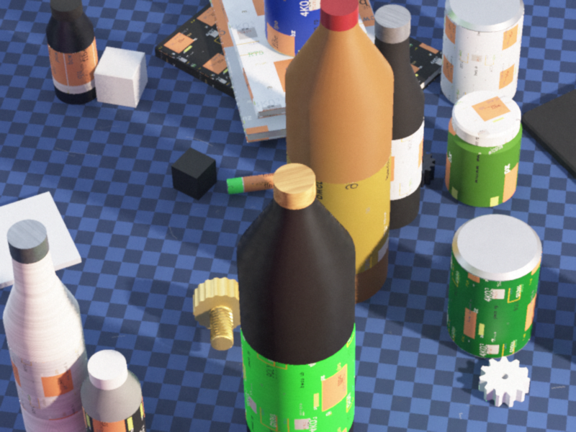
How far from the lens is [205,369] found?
1.58 meters

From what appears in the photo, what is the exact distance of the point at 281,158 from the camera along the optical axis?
68.89 inches

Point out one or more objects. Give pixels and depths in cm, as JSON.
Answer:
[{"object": "can", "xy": [481, 47], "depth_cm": 172.2}, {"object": "bottle", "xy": [72, 52], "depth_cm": 175.5}]

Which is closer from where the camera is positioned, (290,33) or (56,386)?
(56,386)

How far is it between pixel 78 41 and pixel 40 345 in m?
0.42

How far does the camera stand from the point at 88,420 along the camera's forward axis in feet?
4.84

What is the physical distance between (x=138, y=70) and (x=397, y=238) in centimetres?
31.3

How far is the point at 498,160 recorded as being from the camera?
5.414 feet

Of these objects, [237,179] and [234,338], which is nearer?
[234,338]

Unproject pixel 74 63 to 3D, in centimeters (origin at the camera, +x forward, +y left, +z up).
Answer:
(176.5, 20.5, 14.7)

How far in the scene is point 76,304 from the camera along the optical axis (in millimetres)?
1443

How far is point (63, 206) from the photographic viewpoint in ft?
5.62

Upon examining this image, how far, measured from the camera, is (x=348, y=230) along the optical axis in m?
1.55

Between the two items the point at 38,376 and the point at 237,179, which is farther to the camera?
the point at 237,179

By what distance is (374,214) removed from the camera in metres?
1.55

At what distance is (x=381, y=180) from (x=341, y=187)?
0.04m

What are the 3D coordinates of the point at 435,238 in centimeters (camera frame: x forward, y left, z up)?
(167.5, -13.4, -2.1)

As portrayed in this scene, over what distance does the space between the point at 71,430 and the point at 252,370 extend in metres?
0.19
